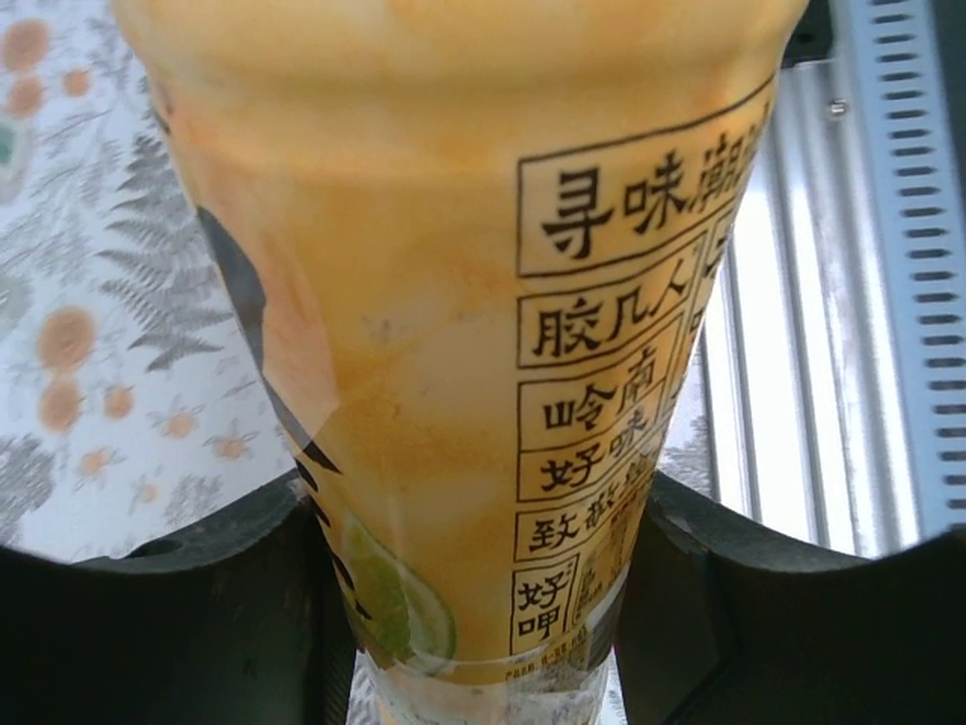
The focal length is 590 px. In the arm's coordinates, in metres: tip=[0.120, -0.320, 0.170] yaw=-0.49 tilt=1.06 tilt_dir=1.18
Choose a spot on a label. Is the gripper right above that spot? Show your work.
Label: at (634, 408)
Spot straight below the gripper: (482, 438)
Gap right in the image ≈ 0.031 m
Gap up in the image ≈ -0.003 m
Image right, in the arm's axes = (cos(yaw), sin(yaw)) = (cos(-0.49), sin(-0.49)) = (0.882, -0.471)
Image up, in the arm's axes = (-sin(yaw), cos(yaw)) = (0.471, 0.882)
Move = gap right · image right + gap up · image up = 0.031 · (0.882, -0.471) + (-0.003) · (0.471, 0.882) = (0.026, -0.017) m
Target = tip + move = (0.120, -0.320) + (0.026, -0.017) = (0.146, -0.337) m
Distance to move = √(0.026² + (-0.017)²) = 0.031 m
Lined up (within 0.02 m)? 0.031 ≥ 0.02, so no
